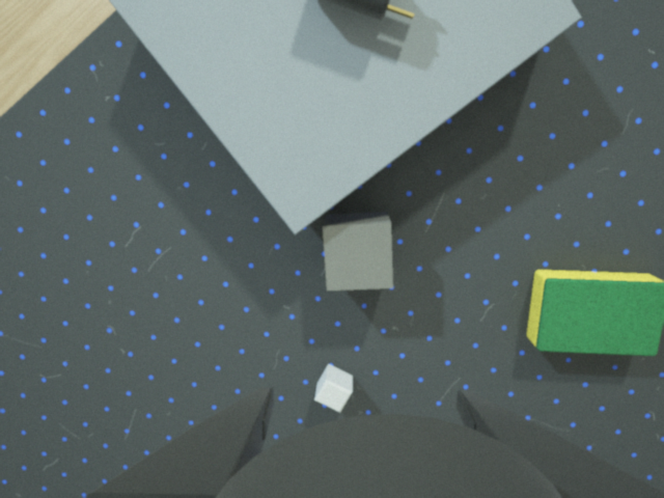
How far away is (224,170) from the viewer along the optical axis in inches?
14.35

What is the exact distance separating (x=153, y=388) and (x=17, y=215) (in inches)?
7.06

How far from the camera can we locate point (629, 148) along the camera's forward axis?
13.58 inches

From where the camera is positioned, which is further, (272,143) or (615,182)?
(615,182)

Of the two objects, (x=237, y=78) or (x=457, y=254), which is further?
(x=457, y=254)

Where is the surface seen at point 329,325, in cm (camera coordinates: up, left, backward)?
(-6.2, 0.2, -39.0)

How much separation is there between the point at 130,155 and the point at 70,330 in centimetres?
16.1

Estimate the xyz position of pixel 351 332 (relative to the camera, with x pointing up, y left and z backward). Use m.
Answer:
(-0.068, -0.016, -0.390)

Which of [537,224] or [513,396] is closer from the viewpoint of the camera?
[537,224]

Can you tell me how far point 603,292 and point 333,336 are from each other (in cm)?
20.4

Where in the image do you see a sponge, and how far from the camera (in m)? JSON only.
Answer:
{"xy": [597, 312], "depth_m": 0.348}

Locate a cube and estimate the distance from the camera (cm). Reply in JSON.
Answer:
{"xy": [358, 251], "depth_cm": 32.6}

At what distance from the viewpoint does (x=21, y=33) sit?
38.12 inches

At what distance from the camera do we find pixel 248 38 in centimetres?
28.6

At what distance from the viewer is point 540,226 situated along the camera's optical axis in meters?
0.362

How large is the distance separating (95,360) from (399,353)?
0.849 feet

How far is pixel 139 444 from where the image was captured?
42.7 centimetres

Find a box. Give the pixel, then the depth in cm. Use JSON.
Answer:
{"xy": [334, 79], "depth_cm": 28.9}

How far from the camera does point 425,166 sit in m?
0.356

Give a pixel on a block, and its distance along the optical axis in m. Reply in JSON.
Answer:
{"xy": [334, 388], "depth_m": 0.372}

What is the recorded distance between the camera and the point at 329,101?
29.2cm
